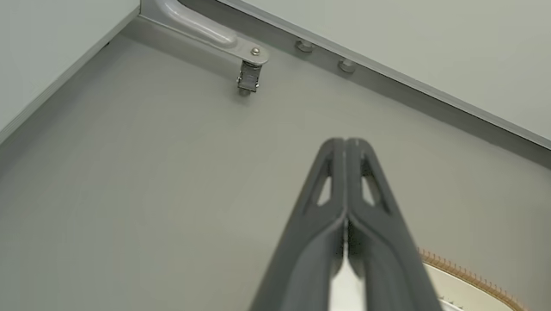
From this vantage point, how far off is point (458,286)? Tell me briefly. Answer: I'd say 0.453 m.
For this photo, is point (288,150) or point (34,204) closer to the camera? Tell me briefly. Answer: Point (34,204) is nearer the lens.
Is the distance from the camera to point (414,40) smaller than the distance from the camera to point (64,158)? Yes or no? Answer: no
Give me the direct distance from point (458,286) to point (9,264). Tell me briefly. Answer: Around 0.487 m.
Looking at this photo, is point (9,264) or point (329,6) farther from where the picture was taken? Tell me briefly. Answer: The more distant is point (329,6).
How far off is point (34,204) from point (414,40)? Tell me briefly. Answer: Approximately 0.613 m.
